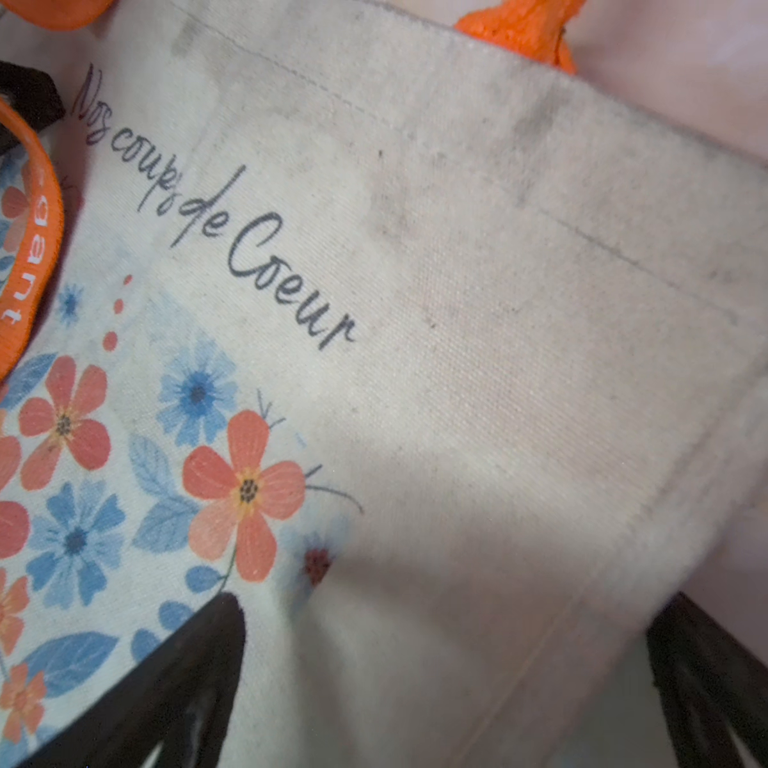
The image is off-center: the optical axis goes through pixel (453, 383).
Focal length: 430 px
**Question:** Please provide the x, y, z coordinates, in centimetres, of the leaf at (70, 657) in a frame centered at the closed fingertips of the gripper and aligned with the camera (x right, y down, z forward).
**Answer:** -11.2, 2.9, 3.2

